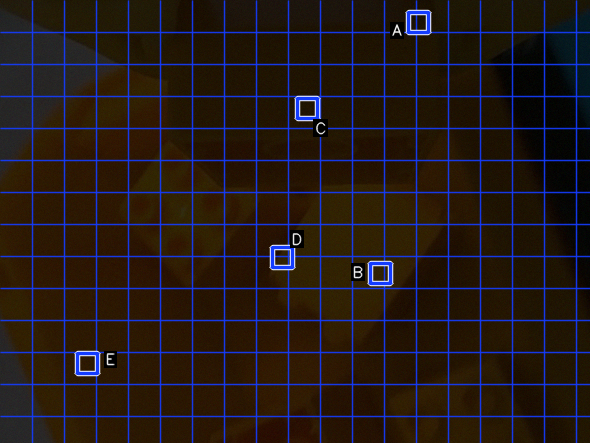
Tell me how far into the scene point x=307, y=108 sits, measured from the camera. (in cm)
Approximately 7.8 cm.
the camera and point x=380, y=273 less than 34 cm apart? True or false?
True.
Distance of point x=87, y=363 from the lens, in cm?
Approximately 16.4 cm.
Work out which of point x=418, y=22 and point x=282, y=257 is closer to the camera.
Point x=418, y=22.
